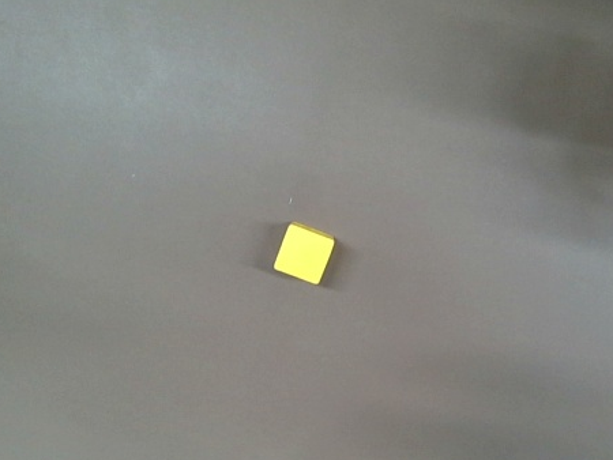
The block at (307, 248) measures 48 mm across.
